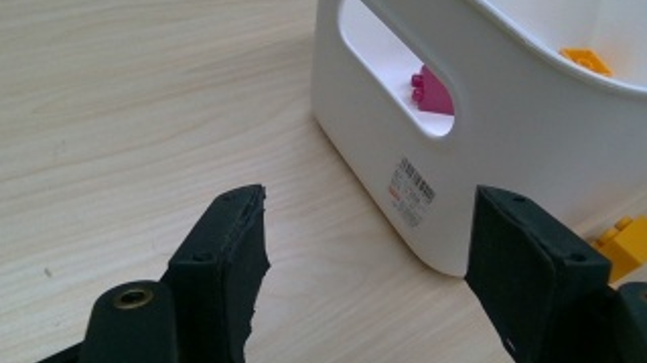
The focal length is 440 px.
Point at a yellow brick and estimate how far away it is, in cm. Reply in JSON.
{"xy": [629, 246], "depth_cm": 23.9}
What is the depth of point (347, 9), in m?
0.211
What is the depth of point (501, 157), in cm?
15.9
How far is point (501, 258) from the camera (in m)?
0.088
